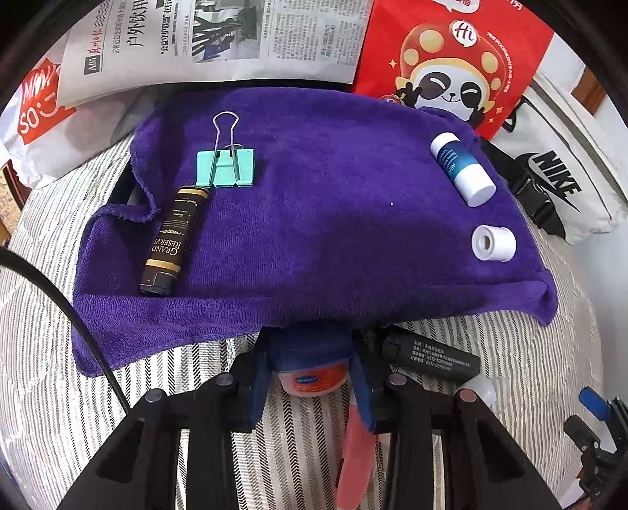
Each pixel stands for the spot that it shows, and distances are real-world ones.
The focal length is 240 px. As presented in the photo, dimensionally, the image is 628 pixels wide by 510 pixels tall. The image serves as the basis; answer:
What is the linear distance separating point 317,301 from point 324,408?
61mm

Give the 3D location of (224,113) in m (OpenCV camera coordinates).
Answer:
(-0.077, -0.143, 0.173)

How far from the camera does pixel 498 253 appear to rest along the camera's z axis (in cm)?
14.3

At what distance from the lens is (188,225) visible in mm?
130

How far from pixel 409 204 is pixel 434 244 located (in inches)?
1.50

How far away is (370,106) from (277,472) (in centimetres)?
29.9

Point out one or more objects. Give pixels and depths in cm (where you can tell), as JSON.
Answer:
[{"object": "mint binder clip", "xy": [226, 167], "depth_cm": 14.8}, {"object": "red panda bag", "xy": [451, 67]}, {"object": "pink stick", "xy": [353, 459], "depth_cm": 9.3}, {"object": "newspaper", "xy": [216, 39]}, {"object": "blue-and-white tube", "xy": [463, 169], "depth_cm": 17.3}, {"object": "brown tube", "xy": [173, 239], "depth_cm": 12.3}]

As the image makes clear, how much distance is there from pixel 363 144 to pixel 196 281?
18.4 cm

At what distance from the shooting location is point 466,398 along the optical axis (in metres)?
0.06

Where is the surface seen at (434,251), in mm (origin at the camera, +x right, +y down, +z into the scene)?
(91, -15, 158)

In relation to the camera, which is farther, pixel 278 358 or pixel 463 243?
pixel 463 243

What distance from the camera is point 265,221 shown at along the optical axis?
0.485ft

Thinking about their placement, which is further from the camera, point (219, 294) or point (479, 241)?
point (479, 241)

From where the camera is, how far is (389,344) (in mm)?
119

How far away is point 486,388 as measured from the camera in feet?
0.33

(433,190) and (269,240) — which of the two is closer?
(269,240)

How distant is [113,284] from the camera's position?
98mm

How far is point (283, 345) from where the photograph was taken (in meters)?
0.10
